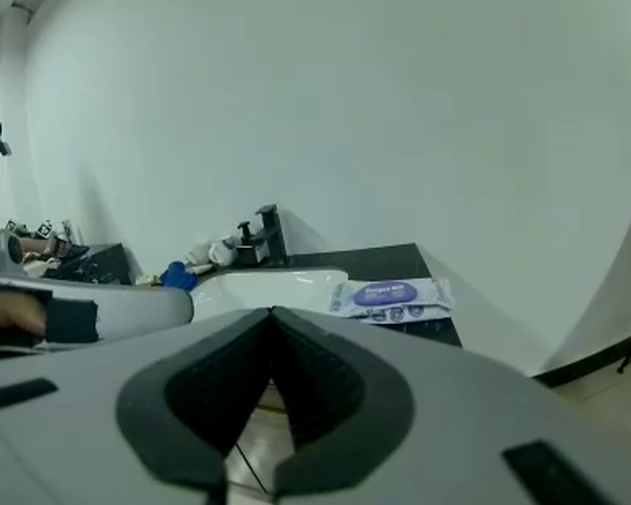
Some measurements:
I need to know: is the point at 465,165 over 130cm from the camera? Yes or no?
Answer:
No.
How far are the point at 144,169 and the pack @ 387,297 from each other?
Answer:
94cm.
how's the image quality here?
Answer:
it's a bit soft and low-res, with fairly even but dull indoor lighting.
Could you estimate how much farther the point at 287,127 is from the camera than the pack @ 387,297?
Answer:
20cm.
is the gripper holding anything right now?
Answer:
no, it looks empty
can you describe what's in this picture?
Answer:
a gripper with dark jaws faces a dark table by a plain pale wall, with a white basin, a white and purple pack, a black stand and some clutter on the left.
What's the z-distance of the point at 415,34 from the camera?
Answer:
48cm.
